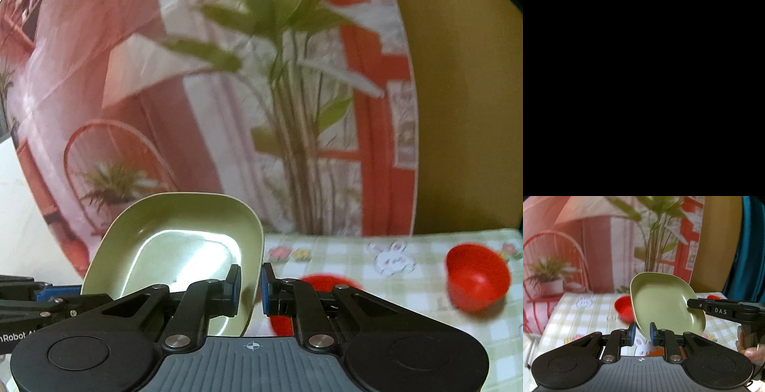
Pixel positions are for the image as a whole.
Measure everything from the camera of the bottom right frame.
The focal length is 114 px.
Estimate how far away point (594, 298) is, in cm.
46.1
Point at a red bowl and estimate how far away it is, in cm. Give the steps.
Location: (623, 308)
Edges: (621, 297), (625, 323)
Span in pixels = √((625 - 621)² + (323 - 297)²) = 26 px
True span ≈ 9.2 cm
Distance = focal length × true span / span in pixels = 114 × 9.2 / 26 = 40.3 cm
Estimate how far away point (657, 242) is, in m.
0.410
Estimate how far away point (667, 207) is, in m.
0.324
